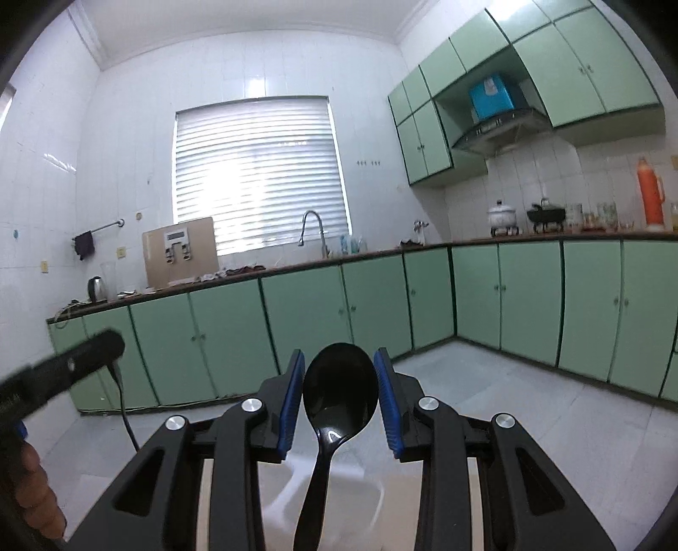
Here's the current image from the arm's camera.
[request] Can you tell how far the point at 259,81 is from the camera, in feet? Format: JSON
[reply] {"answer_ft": 6}
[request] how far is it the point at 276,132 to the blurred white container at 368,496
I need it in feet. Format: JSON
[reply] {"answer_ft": 8}
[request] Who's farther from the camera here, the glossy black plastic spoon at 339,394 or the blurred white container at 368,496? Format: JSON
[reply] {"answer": "blurred white container"}
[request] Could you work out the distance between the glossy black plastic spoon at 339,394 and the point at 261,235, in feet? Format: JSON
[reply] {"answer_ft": 7}
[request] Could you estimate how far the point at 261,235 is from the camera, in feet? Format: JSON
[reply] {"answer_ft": 6}
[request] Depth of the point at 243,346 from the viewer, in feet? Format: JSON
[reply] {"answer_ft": 5}
